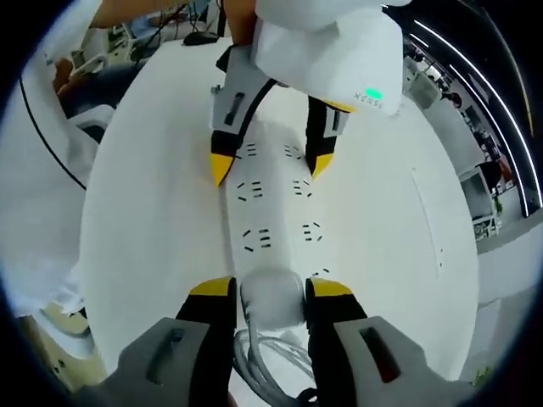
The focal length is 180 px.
[request] Is the spot at pixel 138,302 less than 8 cm from the camera? Answer yes or no.
[reply] no
[request] Is the spot at pixel 353,201 less than 16 cm from the camera? Answer yes or no.
[reply] no
[request] Is the spot at pixel 318,258 less than 40 cm from the camera? Answer yes or no.
[reply] yes
[request] Is the spot at pixel 154,225 less than 20 cm from the camera? Answer yes or no.
[reply] yes
[request] Is the spot at pixel 367,164 less than 40 cm from the camera? Answer yes or no.
[reply] yes
